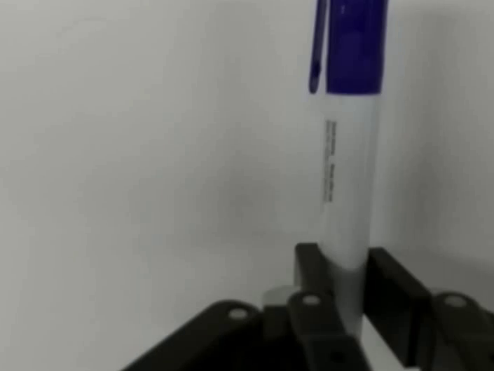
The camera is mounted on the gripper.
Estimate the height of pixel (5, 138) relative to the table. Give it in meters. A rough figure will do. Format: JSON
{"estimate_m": 0.00}

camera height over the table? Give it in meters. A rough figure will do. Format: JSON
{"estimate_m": 0.20}

